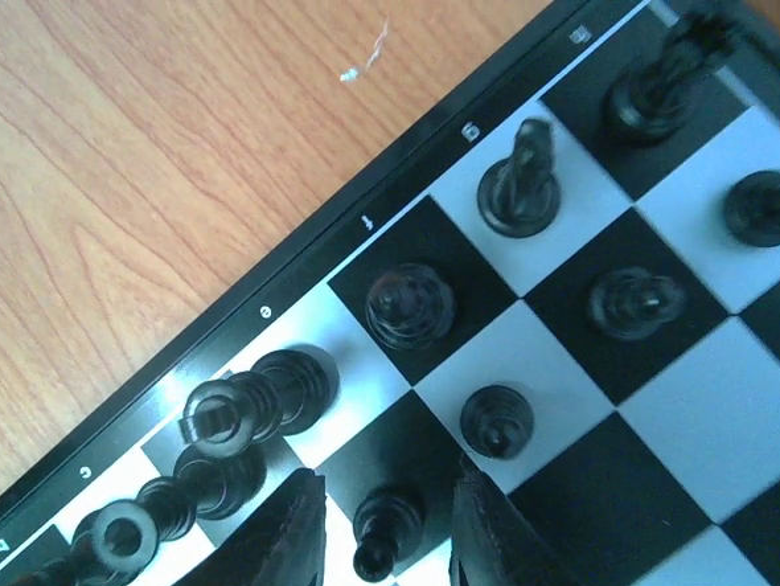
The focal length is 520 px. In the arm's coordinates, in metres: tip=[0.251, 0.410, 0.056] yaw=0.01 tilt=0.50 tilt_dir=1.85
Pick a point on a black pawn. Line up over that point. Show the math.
Black pawn: at (390, 529)
Spot straight below the gripper: (409, 468)
Error right in the image: about -0.003 m
Error up in the image: about -0.010 m
Image right, in the arm's axes = (cos(yaw), sin(yaw)) = (cos(0.01), sin(0.01)) = (1.000, 0.010)
Image up, in the arm's axes = (-sin(yaw), cos(yaw)) = (-0.010, 1.000)
Move = error right * image right + error up * image up = -0.003 * (1.000, 0.010) + (-0.010) * (-0.010, 1.000) = (-0.003, -0.010) m
Goal = tip + move = (0.251, 0.410) + (-0.003, -0.010) = (0.248, 0.400) m
Length of the move = sqrt((-0.003)^2 + (-0.010)^2) = 0.010 m
Already lined up (within 0.02 m)? 0.010 < 0.02, so yes
